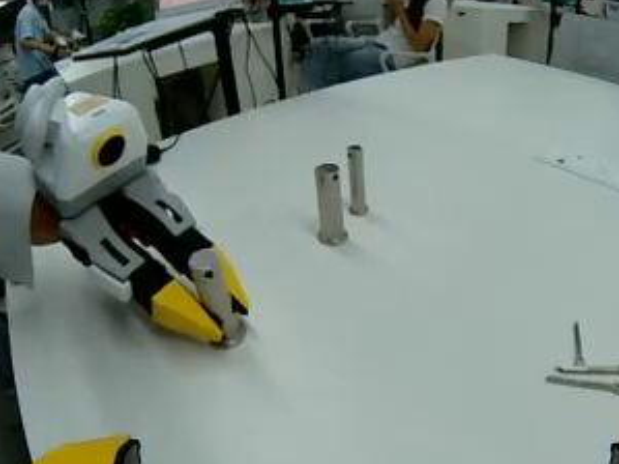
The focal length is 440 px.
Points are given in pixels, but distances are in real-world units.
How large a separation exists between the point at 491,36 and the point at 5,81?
4339mm

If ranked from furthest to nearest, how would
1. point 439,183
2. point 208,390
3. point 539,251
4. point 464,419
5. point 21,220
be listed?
1. point 439,183
2. point 539,251
3. point 21,220
4. point 208,390
5. point 464,419

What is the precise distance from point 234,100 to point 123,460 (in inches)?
41.20

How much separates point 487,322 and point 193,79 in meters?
2.42

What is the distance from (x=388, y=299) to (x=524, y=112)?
49.7 centimetres

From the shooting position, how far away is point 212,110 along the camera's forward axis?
235.8 centimetres

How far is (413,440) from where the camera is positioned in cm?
20.1

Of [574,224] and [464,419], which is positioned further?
[574,224]

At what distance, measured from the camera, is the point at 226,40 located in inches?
37.23

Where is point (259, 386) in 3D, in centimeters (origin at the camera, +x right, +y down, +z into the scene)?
(-3.0, 8.9, 24.5)

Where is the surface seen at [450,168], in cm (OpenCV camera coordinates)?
(15.4, -7.1, 46.3)

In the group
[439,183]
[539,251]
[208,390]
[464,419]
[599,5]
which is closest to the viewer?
[464,419]

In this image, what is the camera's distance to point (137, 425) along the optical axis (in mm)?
226

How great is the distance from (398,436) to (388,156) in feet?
1.18

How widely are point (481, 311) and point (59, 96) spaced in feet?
1.02

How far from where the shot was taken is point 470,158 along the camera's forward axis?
0.48 metres

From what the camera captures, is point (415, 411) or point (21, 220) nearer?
point (415, 411)

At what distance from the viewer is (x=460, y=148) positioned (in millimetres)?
511

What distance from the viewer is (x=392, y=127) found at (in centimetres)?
59.2

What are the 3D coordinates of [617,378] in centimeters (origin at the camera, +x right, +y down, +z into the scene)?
(18.3, 8.6, 20.5)

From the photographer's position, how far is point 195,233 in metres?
0.29

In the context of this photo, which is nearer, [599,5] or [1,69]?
[1,69]

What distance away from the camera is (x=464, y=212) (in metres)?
0.38
